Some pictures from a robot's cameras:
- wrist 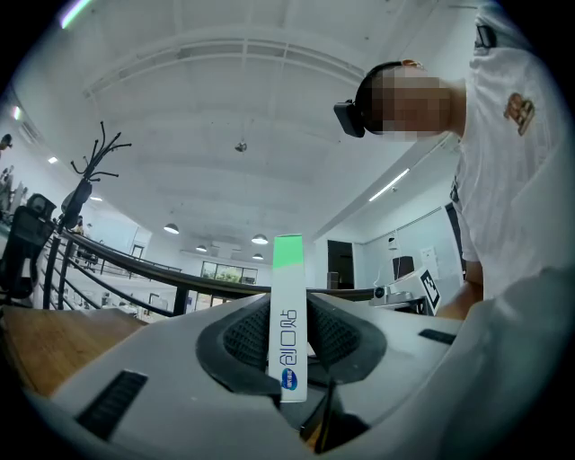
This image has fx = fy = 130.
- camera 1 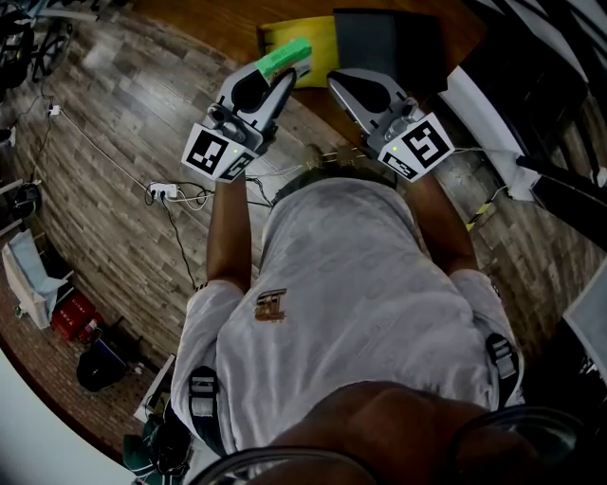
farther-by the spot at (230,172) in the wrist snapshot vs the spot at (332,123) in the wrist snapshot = 138 cm
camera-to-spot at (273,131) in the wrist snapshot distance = 251 cm
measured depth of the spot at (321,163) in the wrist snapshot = 324 cm
